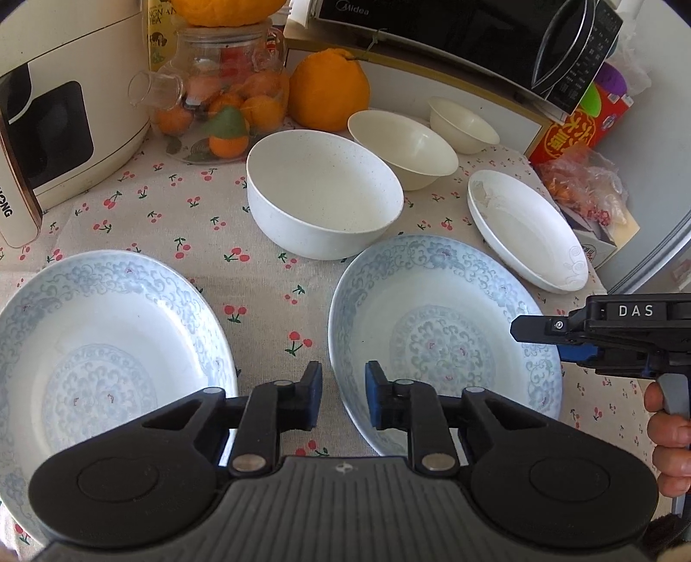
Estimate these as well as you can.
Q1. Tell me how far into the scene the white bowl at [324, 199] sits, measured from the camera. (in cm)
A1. 25 centimeters

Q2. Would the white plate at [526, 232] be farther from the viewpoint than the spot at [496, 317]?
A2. Yes

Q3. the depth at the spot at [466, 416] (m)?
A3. 0.09 meters

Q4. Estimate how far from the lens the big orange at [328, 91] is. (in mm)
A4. 276 millimeters

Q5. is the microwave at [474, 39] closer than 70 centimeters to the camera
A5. Yes

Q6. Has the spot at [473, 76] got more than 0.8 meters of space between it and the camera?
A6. No

